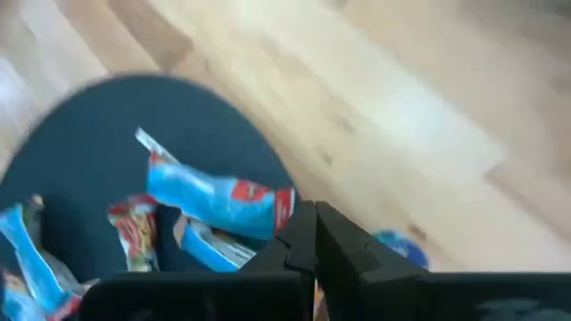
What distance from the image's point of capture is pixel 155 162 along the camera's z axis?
22.0 centimetres

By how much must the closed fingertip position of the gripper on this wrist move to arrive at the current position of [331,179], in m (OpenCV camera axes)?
(0.021, -0.007, 0.096)

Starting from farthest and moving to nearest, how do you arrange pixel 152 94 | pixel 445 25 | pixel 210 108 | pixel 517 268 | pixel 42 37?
pixel 42 37 → pixel 152 94 → pixel 210 108 → pixel 445 25 → pixel 517 268

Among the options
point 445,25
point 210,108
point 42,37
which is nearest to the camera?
point 445,25

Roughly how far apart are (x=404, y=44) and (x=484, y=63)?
0.165ft

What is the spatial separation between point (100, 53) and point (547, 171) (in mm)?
381

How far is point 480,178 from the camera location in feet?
0.58

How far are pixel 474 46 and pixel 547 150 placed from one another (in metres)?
0.08

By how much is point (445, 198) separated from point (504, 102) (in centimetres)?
6.9

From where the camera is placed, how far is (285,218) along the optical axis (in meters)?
0.20

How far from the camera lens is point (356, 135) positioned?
203 millimetres

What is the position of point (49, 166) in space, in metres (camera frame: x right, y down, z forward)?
(-0.245, 0.003, 0.295)

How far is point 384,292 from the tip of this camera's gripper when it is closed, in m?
0.06

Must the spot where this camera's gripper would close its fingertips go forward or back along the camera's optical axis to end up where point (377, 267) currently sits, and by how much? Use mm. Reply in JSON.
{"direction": "back", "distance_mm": 50}

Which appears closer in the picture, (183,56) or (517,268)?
(517,268)

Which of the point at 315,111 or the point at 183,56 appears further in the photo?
the point at 183,56

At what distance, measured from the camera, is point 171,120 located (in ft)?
0.82

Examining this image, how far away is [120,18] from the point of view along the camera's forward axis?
28.7 cm

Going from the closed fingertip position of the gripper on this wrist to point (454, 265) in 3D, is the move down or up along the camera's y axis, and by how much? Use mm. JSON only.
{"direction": "down", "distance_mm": 44}

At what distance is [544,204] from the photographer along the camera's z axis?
16.5cm

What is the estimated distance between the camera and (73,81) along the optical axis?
0.30m

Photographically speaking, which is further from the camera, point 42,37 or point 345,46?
point 42,37

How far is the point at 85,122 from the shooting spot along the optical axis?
285 mm

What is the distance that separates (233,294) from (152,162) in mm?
212

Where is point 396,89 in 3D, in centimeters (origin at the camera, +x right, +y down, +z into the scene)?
(7.5, -5.0, 19.7)

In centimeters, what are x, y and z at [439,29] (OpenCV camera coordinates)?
(10.2, -8.9, 19.1)

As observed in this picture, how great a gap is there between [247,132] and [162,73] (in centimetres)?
10.7
